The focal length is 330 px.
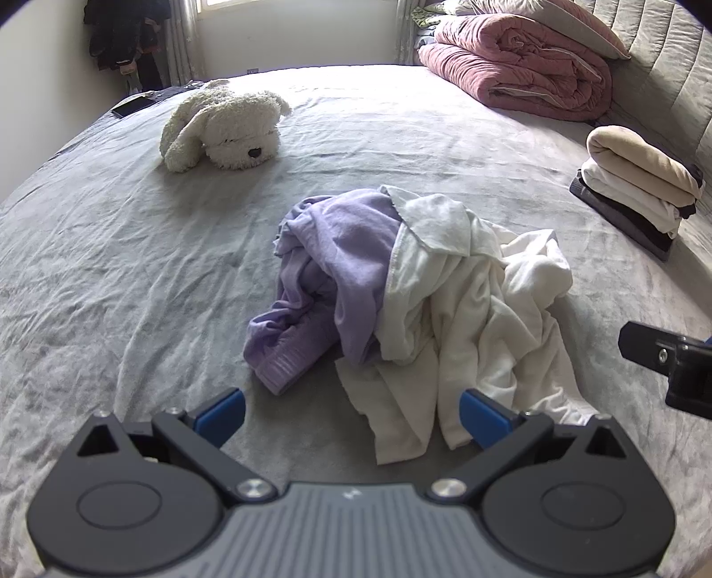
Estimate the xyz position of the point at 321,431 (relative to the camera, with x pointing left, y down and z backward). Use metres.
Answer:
(0.019, 0.077, -0.208)

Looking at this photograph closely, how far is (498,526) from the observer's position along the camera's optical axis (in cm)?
4.7

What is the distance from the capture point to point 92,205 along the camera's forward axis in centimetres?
42.6

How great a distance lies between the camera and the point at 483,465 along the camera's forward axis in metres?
0.07

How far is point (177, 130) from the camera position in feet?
1.61

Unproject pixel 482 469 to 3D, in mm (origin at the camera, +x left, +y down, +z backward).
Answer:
(-31, 36, -67)

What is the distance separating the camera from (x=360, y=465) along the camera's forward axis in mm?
192

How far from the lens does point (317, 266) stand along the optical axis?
0.23 metres

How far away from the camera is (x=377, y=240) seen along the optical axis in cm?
20.7

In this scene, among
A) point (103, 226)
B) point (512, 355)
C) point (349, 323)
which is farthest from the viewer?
point (103, 226)

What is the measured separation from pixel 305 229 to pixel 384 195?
6.3 cm

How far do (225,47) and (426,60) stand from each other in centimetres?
169.6

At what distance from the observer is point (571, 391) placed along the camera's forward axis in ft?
0.68

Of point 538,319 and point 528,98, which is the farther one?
point 528,98

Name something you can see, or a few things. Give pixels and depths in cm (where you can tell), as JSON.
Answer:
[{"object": "white plush dog", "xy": [223, 129], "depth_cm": 41.3}, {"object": "crumpled white garment", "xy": [467, 311], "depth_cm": 22.1}, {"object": "crumpled lilac garment", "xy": [329, 276]}]

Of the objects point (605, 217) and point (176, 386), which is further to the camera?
point (605, 217)

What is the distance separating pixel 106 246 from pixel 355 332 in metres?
0.36

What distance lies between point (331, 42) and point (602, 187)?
90.19 inches
